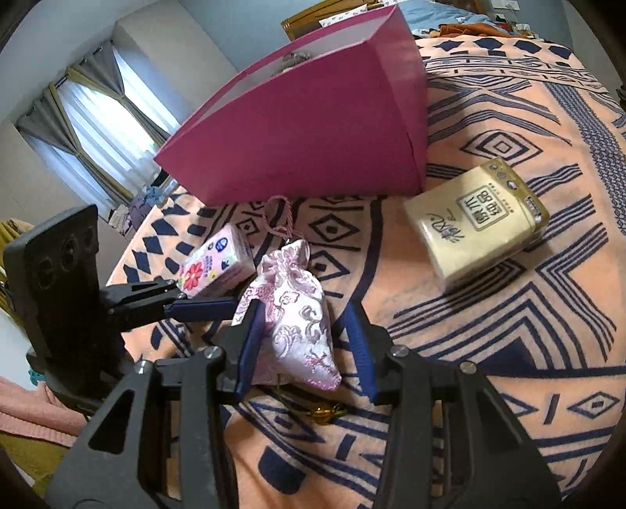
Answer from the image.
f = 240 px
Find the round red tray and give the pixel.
Can't see any round red tray.

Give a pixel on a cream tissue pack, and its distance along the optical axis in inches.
<476, 226>, 4 inches

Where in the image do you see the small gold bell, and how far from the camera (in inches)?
<321, 413>, 4 inches

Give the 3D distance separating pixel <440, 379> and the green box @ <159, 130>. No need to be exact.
Not in the image.

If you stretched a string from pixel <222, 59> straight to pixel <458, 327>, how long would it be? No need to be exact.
127 inches.

